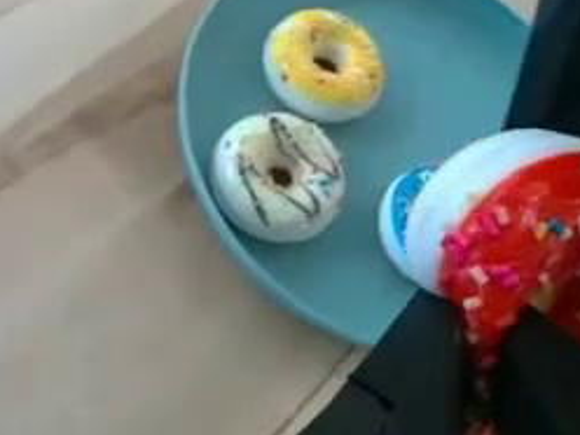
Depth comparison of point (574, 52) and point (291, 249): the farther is point (291, 249).
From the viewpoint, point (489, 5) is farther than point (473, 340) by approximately 10.0 inches.
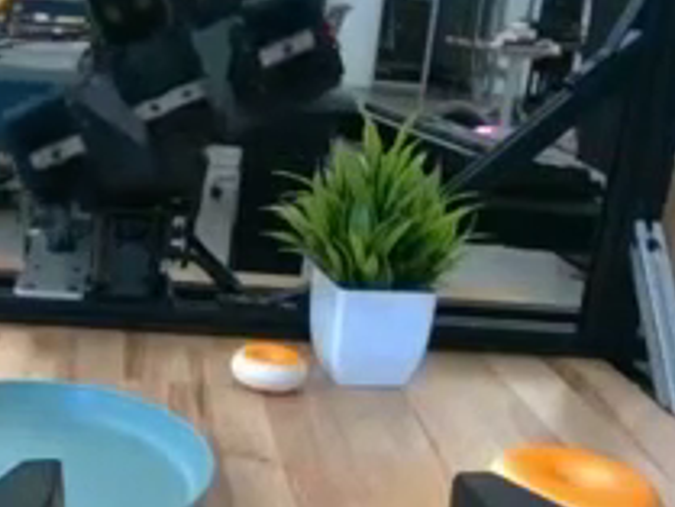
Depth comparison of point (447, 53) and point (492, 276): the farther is point (447, 53).
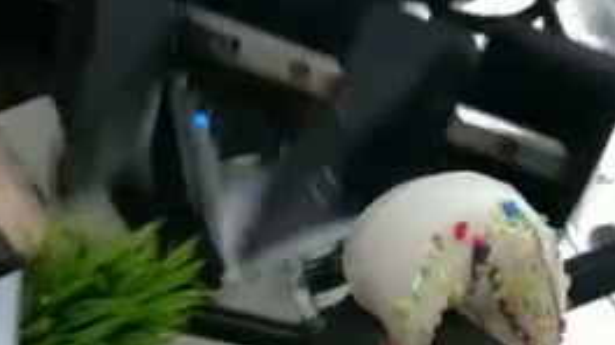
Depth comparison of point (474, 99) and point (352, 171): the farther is point (474, 99).
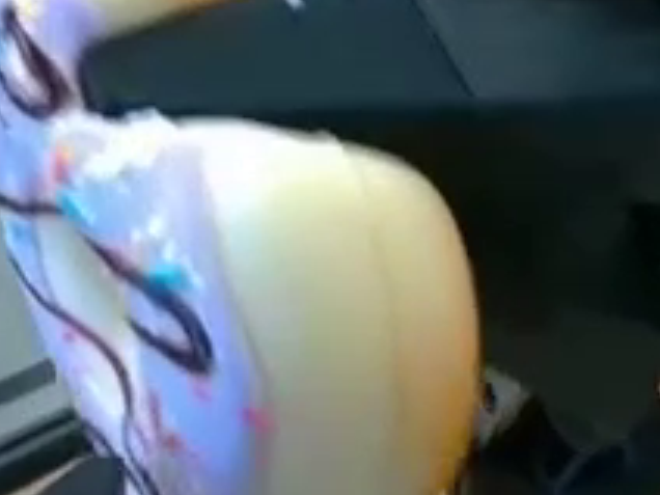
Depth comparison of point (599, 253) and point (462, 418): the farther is point (599, 253).
